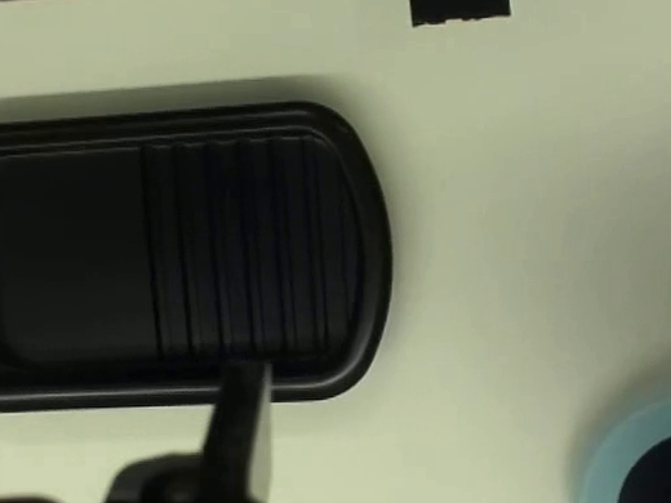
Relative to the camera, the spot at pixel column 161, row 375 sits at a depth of 52 centimeters.
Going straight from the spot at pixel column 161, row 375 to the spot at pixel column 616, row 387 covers 25 centimeters.
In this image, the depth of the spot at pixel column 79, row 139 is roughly 52 centimeters.
